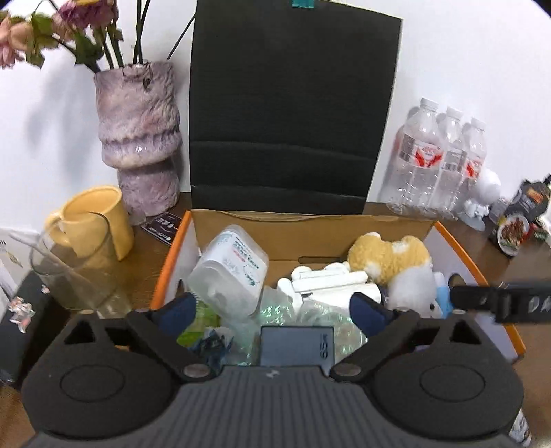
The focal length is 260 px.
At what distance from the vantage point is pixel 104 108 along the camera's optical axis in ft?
0.863

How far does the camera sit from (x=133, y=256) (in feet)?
1.031

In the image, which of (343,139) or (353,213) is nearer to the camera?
(343,139)

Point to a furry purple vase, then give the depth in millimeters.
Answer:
[141, 138], 301 millimeters

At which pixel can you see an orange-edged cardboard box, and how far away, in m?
[312, 227], 0.304 m

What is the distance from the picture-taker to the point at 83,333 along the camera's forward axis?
71 millimetres

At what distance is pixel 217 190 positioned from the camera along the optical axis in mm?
354

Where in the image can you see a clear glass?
(76,265)

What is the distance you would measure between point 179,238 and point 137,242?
0.480ft

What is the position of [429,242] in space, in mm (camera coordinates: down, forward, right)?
(13, 318, 220)

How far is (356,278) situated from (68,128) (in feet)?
1.963

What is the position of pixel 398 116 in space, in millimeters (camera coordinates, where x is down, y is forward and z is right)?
(-210, 393, 224)

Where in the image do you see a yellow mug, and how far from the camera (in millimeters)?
[100,217], 202 millimeters

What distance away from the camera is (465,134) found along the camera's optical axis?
387mm

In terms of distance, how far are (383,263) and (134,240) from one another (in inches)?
13.09

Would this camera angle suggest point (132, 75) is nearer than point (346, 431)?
No

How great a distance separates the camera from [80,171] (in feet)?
1.437

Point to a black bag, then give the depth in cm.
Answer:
[293, 110], 29.2 cm

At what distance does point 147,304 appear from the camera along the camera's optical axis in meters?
0.256

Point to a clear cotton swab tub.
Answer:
(231,272)

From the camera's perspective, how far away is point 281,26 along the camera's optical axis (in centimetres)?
22.9

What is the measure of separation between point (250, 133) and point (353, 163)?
14.2 cm

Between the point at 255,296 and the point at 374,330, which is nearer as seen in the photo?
the point at 374,330
